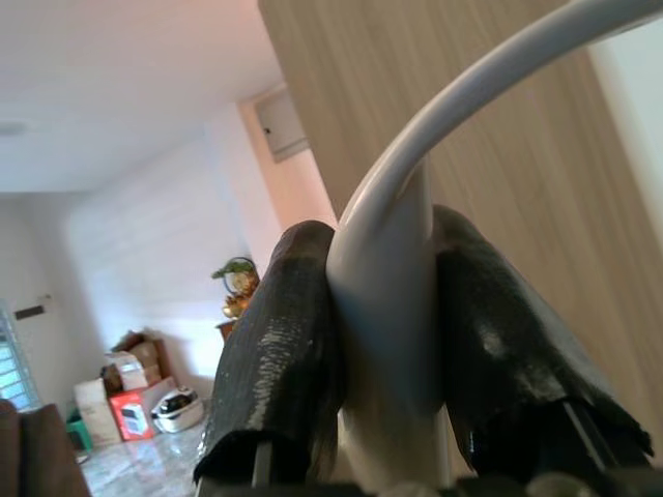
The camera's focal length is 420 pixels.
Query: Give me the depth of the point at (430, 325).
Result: Roughly 2.7 inches
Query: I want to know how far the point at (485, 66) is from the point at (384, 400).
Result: Roughly 2.2 inches
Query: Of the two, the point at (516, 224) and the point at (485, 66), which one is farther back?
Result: The point at (516, 224)
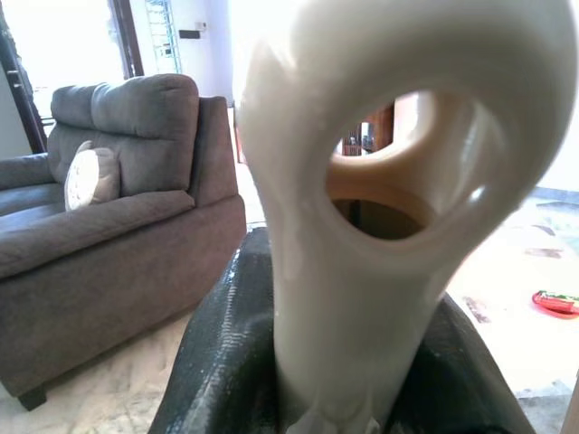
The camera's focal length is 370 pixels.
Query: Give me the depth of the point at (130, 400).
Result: Roughly 39.4 inches
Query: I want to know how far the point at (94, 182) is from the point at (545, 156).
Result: Roughly 49.0 inches
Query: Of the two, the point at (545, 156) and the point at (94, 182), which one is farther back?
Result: The point at (94, 182)
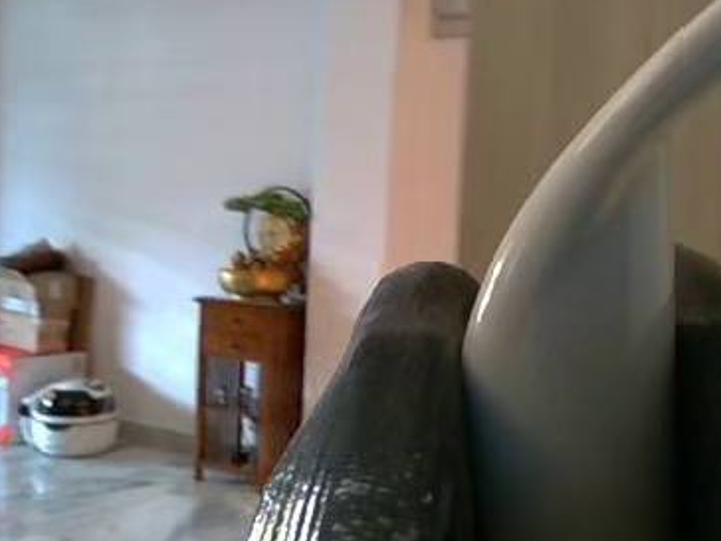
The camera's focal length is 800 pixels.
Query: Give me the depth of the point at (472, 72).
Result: Roughly 23.3 inches
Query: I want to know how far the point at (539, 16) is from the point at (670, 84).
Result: Roughly 21.3 inches
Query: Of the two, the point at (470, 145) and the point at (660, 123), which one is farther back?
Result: The point at (470, 145)
